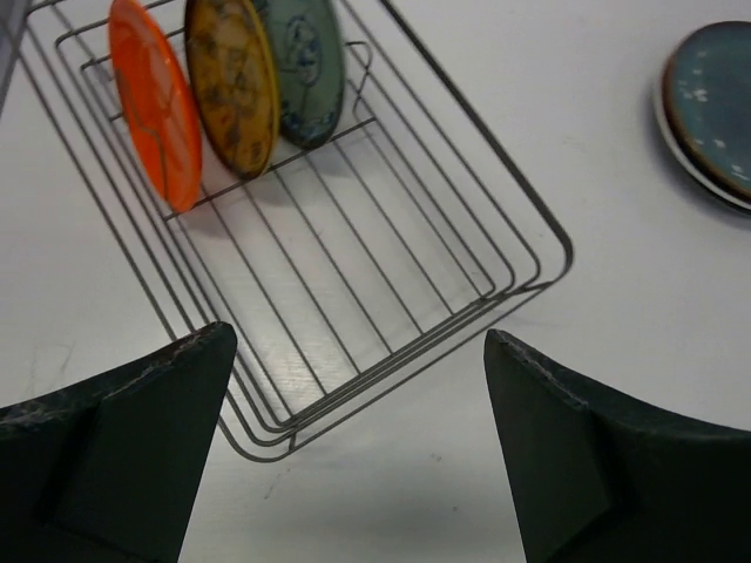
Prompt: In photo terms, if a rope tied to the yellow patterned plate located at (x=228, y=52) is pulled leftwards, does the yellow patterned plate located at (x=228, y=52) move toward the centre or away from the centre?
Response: away from the centre

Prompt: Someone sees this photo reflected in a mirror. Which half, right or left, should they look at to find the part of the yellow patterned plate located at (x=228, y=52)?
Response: right

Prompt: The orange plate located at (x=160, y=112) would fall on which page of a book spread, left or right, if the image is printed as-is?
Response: left

